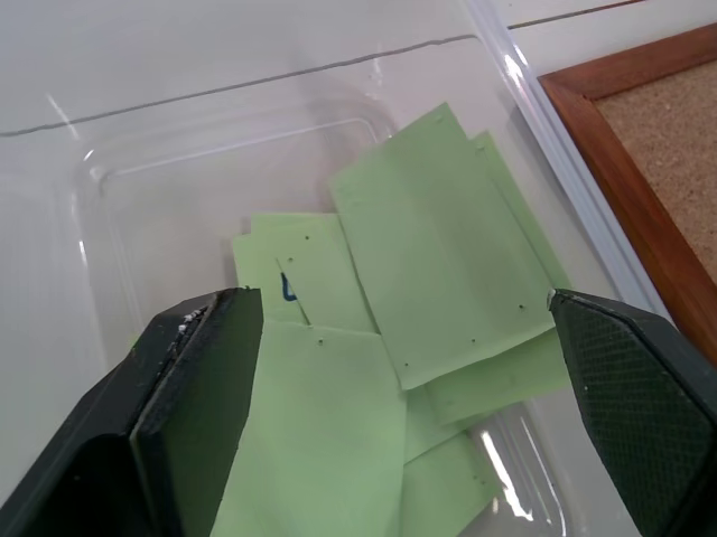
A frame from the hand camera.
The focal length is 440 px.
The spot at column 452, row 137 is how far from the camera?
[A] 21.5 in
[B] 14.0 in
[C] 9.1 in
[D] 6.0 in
[D] 6.0 in

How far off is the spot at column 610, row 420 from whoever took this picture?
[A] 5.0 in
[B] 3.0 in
[B] 3.0 in

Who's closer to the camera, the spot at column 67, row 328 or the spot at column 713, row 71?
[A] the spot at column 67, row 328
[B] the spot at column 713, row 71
[A] the spot at column 67, row 328

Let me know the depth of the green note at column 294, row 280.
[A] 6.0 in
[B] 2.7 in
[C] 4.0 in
[A] 6.0 in

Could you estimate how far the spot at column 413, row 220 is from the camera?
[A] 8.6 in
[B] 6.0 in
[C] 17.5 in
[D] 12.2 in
[B] 6.0 in

